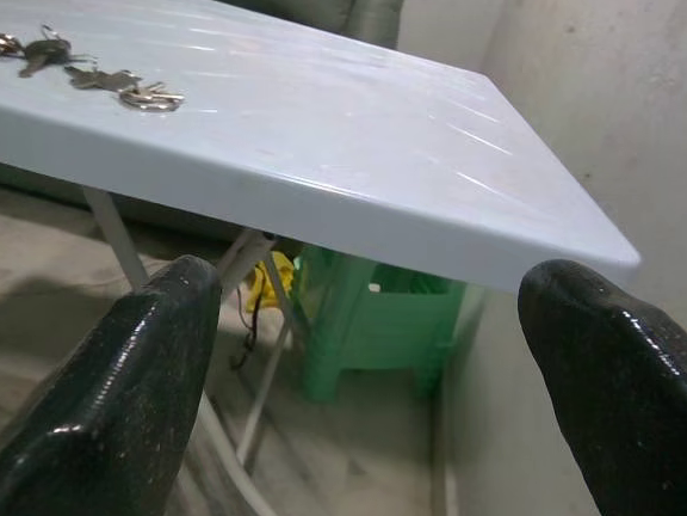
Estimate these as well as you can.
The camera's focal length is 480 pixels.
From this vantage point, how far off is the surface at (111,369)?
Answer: 6.0 cm
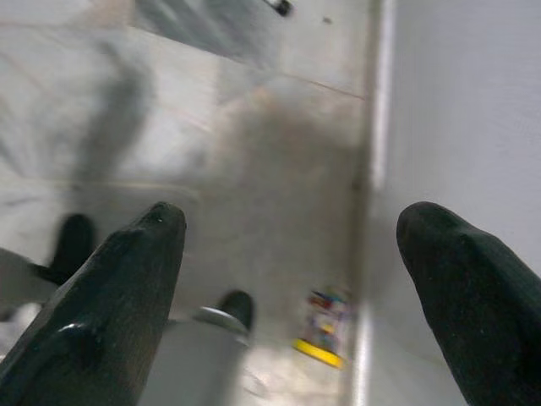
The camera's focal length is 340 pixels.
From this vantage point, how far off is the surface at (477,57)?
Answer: 35.1 cm
